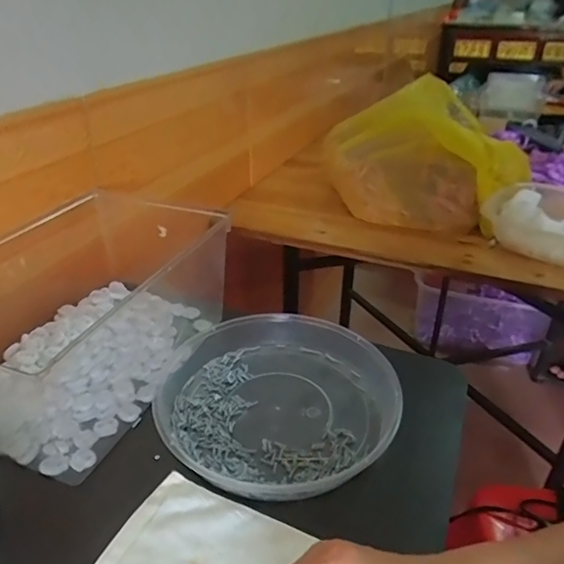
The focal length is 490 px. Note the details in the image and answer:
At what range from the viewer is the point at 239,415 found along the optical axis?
0.49 meters

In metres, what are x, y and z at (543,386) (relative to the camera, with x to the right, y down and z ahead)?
(0.898, 0.358, 1.690)

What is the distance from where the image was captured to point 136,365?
53.9 centimetres

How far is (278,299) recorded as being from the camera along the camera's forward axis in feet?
4.17

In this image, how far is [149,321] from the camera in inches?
23.64

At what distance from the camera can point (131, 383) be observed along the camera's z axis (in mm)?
519

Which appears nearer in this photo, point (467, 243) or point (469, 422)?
point (467, 243)

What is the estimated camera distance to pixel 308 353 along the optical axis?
22.69 inches

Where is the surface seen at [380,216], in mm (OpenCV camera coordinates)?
(184, -124, 917)

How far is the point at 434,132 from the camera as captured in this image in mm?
860

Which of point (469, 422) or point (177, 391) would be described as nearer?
point (177, 391)

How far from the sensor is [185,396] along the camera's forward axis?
0.51m

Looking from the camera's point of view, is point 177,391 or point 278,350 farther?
point 278,350

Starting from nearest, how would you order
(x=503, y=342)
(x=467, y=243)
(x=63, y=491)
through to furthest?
(x=63, y=491) → (x=467, y=243) → (x=503, y=342)

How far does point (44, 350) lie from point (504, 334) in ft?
5.28

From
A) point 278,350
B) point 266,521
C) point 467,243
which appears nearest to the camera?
point 266,521

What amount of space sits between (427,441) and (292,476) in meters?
0.19

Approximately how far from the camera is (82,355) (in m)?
0.54

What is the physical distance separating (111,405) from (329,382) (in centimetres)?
23.0

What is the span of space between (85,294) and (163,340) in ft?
0.50

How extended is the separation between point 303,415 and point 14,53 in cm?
193.7

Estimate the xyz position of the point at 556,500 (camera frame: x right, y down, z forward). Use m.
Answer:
(0.406, 0.324, 0.730)

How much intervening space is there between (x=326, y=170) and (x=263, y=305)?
398 millimetres
